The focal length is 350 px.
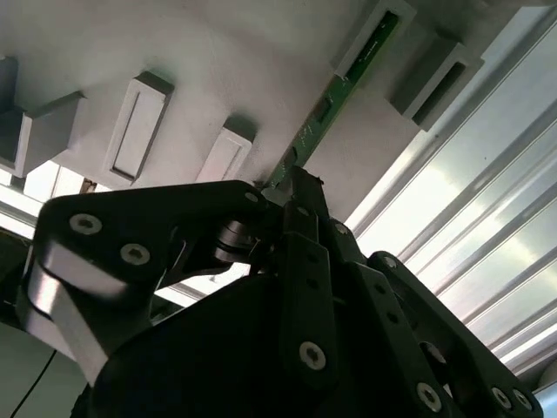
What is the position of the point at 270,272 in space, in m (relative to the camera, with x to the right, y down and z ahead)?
(-0.002, 0.019, 0.098)

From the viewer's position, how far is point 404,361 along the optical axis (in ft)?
0.230

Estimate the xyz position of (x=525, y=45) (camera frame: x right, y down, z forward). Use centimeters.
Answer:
(11.9, -7.7, 16.3)

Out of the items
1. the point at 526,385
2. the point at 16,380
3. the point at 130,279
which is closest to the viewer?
the point at 130,279

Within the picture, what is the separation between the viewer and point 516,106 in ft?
0.584

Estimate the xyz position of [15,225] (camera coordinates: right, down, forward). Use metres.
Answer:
(-0.178, 0.013, 0.231)

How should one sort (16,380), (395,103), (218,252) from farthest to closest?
1. (16,380)
2. (395,103)
3. (218,252)

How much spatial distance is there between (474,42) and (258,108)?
105 millimetres

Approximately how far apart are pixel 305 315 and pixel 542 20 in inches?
7.11

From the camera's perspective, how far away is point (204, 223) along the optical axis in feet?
0.328

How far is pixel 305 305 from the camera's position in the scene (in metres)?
0.076

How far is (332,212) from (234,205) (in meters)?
0.110

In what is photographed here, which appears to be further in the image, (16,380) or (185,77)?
(16,380)

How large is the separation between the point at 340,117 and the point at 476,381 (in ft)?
0.427

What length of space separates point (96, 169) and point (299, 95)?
12.4 cm

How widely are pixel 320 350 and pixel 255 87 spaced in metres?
0.137

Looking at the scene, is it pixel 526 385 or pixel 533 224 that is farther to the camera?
pixel 526 385

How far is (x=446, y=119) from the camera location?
0.602 ft

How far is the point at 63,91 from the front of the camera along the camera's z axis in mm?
176

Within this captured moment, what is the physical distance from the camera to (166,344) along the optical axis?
0.202 ft

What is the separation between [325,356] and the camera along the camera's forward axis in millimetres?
66

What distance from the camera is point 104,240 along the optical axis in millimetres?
72

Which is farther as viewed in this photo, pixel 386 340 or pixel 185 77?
pixel 185 77
